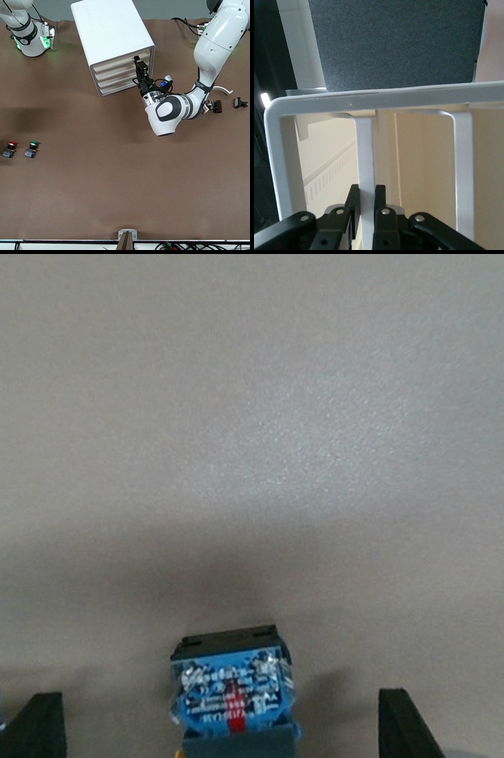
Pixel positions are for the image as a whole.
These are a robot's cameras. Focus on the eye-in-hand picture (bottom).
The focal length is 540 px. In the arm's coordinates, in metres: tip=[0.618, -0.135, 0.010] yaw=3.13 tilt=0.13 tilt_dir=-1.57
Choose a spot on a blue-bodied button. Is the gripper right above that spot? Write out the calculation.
Blue-bodied button: at (234, 706)
Going straight down, the gripper lands at: (221, 700)
Offset right in the picture ≈ 0.005 m
Offset up in the picture ≈ 0.000 m
Picture right, in the arm's axes = (cos(yaw), sin(yaw)) = (cos(3.13), sin(3.13)) = (-1.000, 0.012)
Picture up, in the arm's axes = (-sin(yaw), cos(yaw)) = (-0.012, -1.000)
Move = offset right × picture right + offset up × picture up = 0.005 × (-1.000, 0.012) + 0.000 × (-0.012, -1.000) = (-0.005, 0.000) m
New position = tip + move = (0.618, -0.135) + (-0.005, 0.000) = (0.613, -0.135) m
Length of the move = √((-0.005)² + 0.000²) = 0.005 m
Lined up (within 0.02 m)? 0.005 < 0.02, so yes
